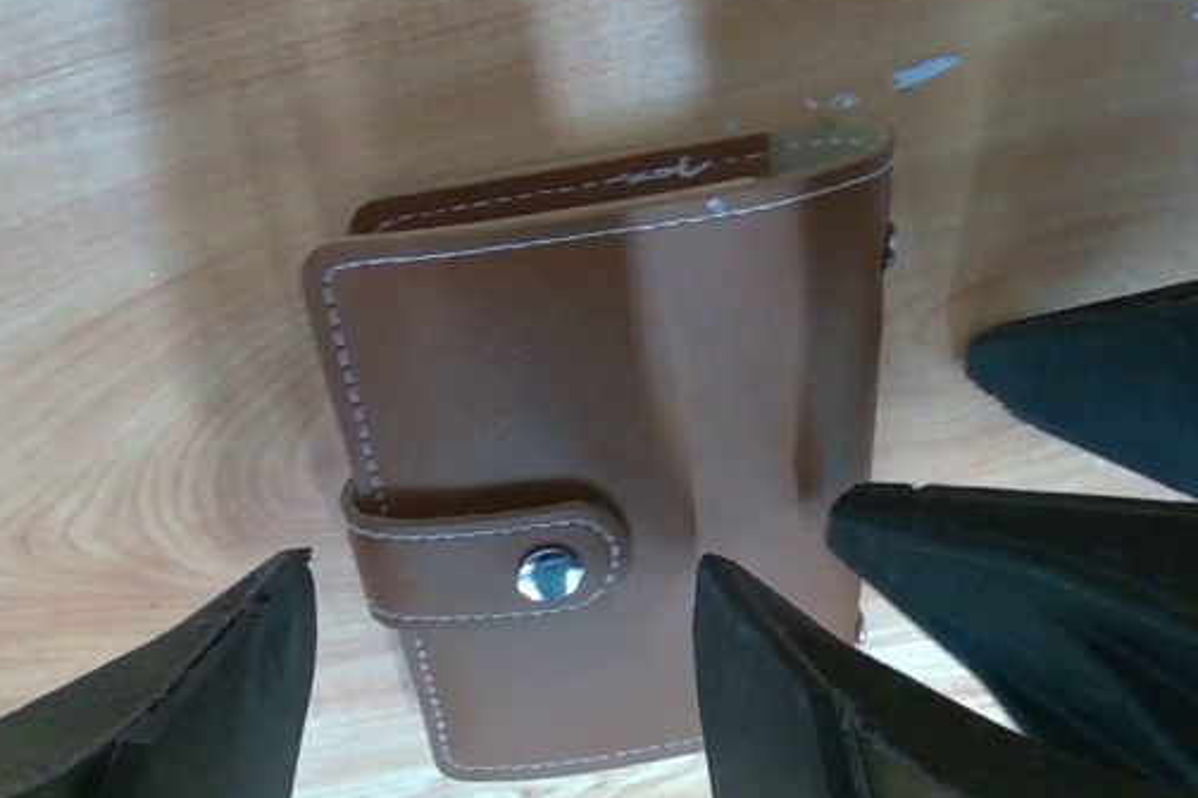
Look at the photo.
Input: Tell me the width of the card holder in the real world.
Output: About 3.1 inches.
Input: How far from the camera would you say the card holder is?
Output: About 5.2 inches.
